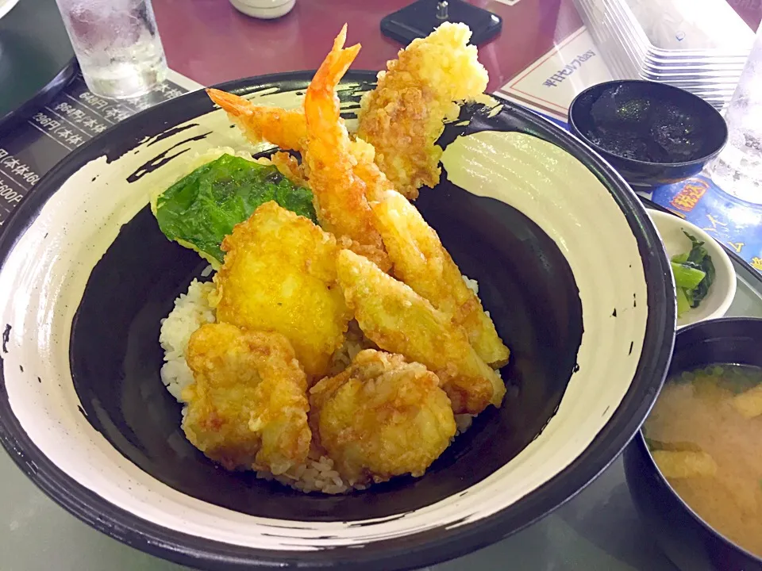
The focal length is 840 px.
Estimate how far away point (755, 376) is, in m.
0.365
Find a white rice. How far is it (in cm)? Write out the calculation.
Location: (182, 377)
Edges: (161, 320), (456, 434)
Size in the image = √((456 − 161)² + (434 − 320)²) = 316 px
True size ≈ 14.4 cm
Depth = focal length × true size / size in the image = 840 × 14.4 / 316 = 38.3 cm
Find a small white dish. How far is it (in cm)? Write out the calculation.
Location: (719, 261)
Edges: (668, 213), (724, 313)
Size in the image = √((724 − 668)² + (313 − 213)²) = 115 px
True size ≈ 5.8 cm
Depth = focal length × true size / size in the image = 840 × 5.8 / 115 = 42.4 cm
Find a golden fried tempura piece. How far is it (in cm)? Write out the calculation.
Location: (337, 161)
Edges: (342, 28), (356, 251)
Size in the image = √((356 − 342)² + (251 − 28)²) = 223 px
True size ≈ 9.6 cm
Depth = focal length × true size / size in the image = 840 × 9.6 / 223 = 36.2 cm
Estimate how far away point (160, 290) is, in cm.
40.0
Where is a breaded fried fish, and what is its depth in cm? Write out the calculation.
Location: (435, 273)
Edges: (379, 201), (503, 363)
Size in the image = √((503 − 379)² + (363 − 201)²) = 204 px
True size ≈ 8.7 cm
Depth = focal length × true size / size in the image = 840 × 8.7 / 204 = 35.8 cm
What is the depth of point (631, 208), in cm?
34.0
